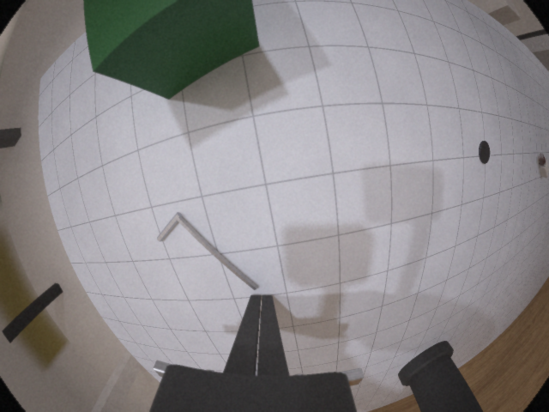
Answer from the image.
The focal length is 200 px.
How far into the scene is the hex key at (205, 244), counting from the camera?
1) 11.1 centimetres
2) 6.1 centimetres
1) 11.1 centimetres

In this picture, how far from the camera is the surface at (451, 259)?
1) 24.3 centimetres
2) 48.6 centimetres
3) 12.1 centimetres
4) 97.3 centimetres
3) 12.1 centimetres

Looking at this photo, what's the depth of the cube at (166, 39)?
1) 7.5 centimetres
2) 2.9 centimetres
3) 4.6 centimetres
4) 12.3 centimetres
3) 4.6 centimetres

